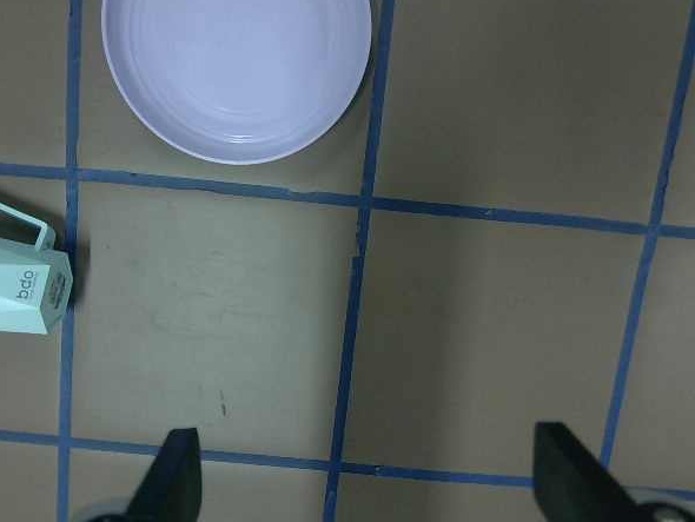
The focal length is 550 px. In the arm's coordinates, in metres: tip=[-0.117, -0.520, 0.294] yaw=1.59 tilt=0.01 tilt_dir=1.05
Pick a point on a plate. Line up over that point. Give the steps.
Plate: pixel (238, 53)
Going straight down, the gripper lands at: (334, 266)
Error right in the picture: about -0.073 m
Error up in the picture: about 0.173 m
Picture right, in the arm's axes = (cos(yaw), sin(yaw)) = (cos(1.59), sin(1.59)) = (-0.019, 1.000)
Picture up, in the arm's axes = (-sin(yaw), cos(yaw)) = (-1.000, -0.019)
Move = error right * picture right + error up * picture up = -0.073 * (-0.019, 1.000) + 0.173 * (-1.000, -0.019) = (-0.172, -0.076) m
New position = tip + move = (-0.117, -0.520) + (-0.172, -0.076) = (-0.289, -0.596) m
Length of the move = sqrt((-0.172)^2 + (-0.076)^2) = 0.188 m
Lined up to begin with (within 0.02 m)? 0.188 >= 0.02, so no
